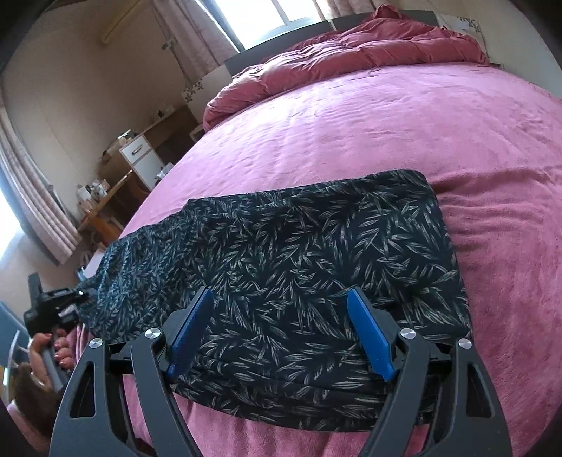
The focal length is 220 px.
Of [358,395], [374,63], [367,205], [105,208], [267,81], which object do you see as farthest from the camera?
[105,208]

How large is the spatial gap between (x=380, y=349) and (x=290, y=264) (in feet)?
0.348

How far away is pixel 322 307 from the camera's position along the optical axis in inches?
5.30

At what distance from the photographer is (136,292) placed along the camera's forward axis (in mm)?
241

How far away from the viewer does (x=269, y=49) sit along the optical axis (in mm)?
1226

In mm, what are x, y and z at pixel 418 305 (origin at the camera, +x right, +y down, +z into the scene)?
(80, 41, 103)

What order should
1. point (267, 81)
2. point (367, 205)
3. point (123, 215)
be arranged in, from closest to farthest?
point (367, 205)
point (267, 81)
point (123, 215)

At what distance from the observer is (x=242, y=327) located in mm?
150

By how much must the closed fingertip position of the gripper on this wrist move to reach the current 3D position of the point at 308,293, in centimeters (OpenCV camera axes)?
(1.8, 0.3, 1.6)

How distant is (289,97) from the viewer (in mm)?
713

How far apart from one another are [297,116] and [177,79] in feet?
6.305

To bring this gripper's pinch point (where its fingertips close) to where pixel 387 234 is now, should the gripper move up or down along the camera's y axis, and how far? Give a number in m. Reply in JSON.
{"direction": "up", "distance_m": 0.038}

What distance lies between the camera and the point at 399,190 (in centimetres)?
15.8

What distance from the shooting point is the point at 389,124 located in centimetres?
27.1

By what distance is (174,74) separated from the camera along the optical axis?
1.481 metres

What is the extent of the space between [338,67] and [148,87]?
1942 millimetres

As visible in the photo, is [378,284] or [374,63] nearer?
[378,284]

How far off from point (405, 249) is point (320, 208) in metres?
0.084

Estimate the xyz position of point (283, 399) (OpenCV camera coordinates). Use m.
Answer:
(0.002, 0.096, 0.101)

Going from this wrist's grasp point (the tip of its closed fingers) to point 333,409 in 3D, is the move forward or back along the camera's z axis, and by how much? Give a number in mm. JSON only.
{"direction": "back", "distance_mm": 42}

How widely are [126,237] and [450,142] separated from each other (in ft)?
2.023

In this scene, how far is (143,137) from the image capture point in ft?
4.495

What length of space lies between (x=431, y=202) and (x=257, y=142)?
1.233ft

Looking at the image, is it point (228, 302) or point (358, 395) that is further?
point (228, 302)

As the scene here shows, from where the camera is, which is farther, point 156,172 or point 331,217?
point 156,172

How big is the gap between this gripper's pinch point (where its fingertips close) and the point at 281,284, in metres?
0.031

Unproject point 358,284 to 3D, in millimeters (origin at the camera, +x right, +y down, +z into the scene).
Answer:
(50, 32, 132)
